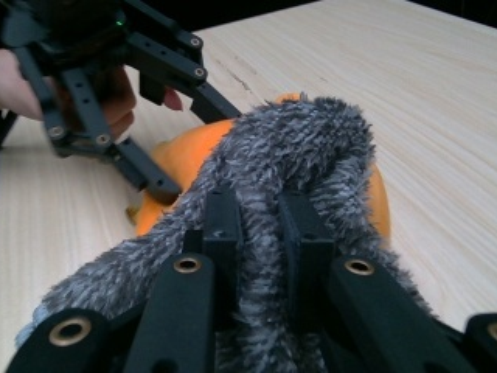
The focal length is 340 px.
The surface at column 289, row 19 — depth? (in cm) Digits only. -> 52.0
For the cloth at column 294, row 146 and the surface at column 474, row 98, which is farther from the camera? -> surface at column 474, row 98
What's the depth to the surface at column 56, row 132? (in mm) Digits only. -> 156
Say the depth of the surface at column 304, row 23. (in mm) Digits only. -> 503
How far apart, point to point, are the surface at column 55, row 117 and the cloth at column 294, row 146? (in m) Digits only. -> 0.127
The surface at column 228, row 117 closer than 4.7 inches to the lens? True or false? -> false
